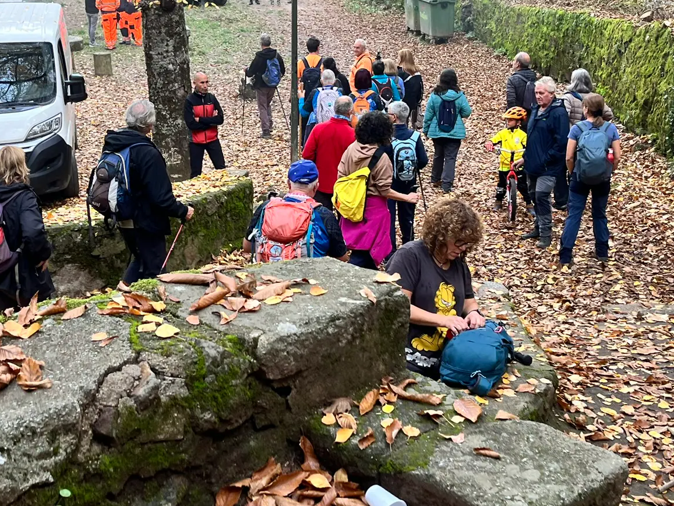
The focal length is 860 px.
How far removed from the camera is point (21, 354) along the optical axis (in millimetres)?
3675

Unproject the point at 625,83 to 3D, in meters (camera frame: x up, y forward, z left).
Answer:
(3.23, 16.26, -5.51)

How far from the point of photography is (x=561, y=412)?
589cm

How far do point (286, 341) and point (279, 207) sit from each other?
7.09ft

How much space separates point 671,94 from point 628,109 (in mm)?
1930

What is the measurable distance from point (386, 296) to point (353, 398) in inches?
21.8

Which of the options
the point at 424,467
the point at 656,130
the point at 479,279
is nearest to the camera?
the point at 424,467

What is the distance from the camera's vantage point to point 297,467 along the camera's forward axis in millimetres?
4108

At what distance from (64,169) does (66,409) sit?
947 cm

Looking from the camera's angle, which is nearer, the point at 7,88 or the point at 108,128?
the point at 7,88

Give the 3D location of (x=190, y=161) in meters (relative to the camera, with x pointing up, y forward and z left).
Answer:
(1.27, 11.78, 2.03)

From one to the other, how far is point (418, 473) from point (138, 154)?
3.86 meters

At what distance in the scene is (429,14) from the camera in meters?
26.0

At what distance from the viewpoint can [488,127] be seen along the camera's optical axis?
17.2 m

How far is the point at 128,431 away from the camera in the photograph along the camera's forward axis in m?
3.52

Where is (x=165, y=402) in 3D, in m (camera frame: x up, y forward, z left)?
(-0.63, 3.64, 0.73)

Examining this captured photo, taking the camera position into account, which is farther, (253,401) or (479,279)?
(479,279)

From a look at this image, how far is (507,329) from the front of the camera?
630 cm

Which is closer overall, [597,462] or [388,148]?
[597,462]

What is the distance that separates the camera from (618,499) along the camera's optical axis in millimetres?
3861

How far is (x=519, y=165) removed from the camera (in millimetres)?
11064

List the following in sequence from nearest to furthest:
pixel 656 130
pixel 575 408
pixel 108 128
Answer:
pixel 575 408
pixel 656 130
pixel 108 128

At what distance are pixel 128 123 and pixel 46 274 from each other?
1.34 m
